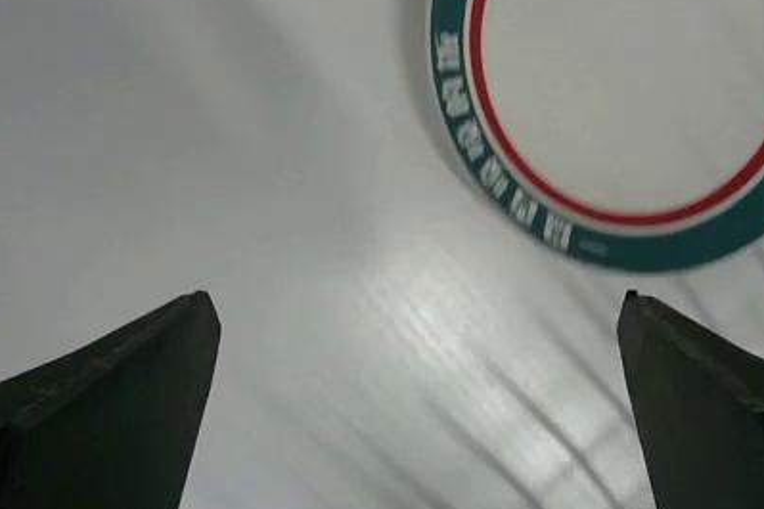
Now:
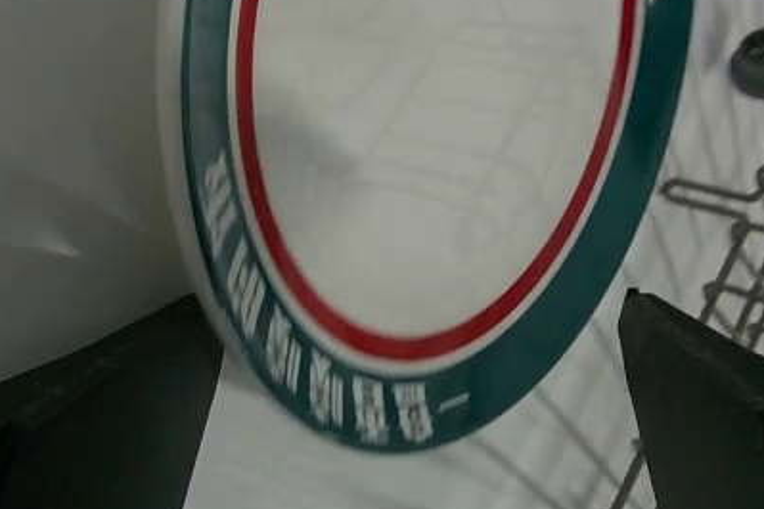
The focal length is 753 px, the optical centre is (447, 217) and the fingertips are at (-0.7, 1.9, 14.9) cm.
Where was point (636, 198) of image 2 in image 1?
out of view
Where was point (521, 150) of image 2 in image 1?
[691, 125]
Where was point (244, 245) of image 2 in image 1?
[459, 80]
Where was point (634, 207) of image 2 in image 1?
out of view
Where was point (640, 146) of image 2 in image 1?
out of view
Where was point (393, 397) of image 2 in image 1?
[545, 215]
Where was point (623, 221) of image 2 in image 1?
out of view
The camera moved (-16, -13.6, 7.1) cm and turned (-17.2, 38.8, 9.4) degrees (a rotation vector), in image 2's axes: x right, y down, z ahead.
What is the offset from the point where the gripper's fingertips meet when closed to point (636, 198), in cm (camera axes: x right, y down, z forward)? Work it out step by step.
In image 1: out of view, so can't triangulate
Estimated depth: about 26.2 cm
Right of the camera = (x - centre x) * depth / focal length = (636 - 447) * 26.2 / 753 = 6.6 cm
Down from the camera = (y - centre y) * depth / focal length = (198 - 217) * 26.2 / 753 = -0.7 cm
Offset = (right, down, depth) - fingertips = (6.6, -0.7, 26.2) - (-0.7, 1.9, 14.9) = (7.3, -2.6, 11.3) cm
Would the fingertips close on that exact spot? no
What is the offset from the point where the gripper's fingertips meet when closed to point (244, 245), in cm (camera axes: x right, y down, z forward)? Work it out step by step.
In image 1: (459, 80)
Lens distortion: small
Without the rotation = (459, 80) rotated by (17.2, -38.8, -9.4) degrees = (-247, -215)
Disparity in x = -247 - 244 = -491 px
Pixels from centre = -247 - 447 = -694 px
Depth = (focal length * move right - pixels from centre * move ahead) / disparity = (753 * (-16) - (-694) * 7.1) / (-491) = (-12048 - (-4927.4)) / (-491) = -7120.6 / (-491) = 14.5 cm
Right of the camera = (x - centre x) * depth / focal length = (244 - 447) * 14.5 / 753 = -3.9 cm
Down from the camera = (y - centre y) * depth / focal length = (245 - 217) * 14.5 / 753 = 0.5 cm
Offset = (right, down, depth) - fingertips = (-3.9, 0.5, 14.5) - (-0.7, 1.9, 14.9) = (-3.2, -1.4, -0.4) cm
Would the fingertips close on that exact spot? maybe
